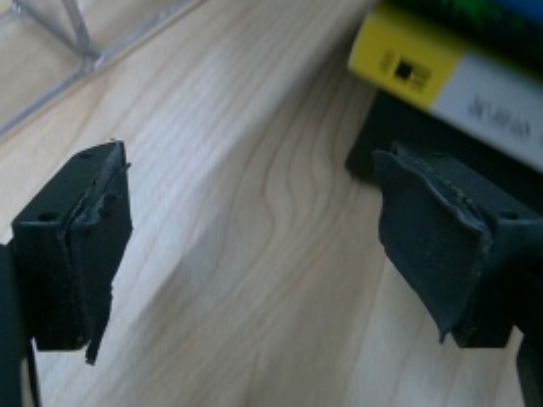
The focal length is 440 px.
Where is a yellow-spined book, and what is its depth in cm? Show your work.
Location: (509, 102)
Edge pixels: (499, 149), (536, 76)
Size in pixels = √((536 − 499)² + (149 − 76)²) = 82 px
Real size ≈ 1.5 cm
Depth = focal length × real size ÷ size in pixels = 440 × 1.5 ÷ 82 = 8.0 cm
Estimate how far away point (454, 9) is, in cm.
8.6
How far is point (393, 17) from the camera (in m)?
0.090
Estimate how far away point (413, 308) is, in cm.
11.6
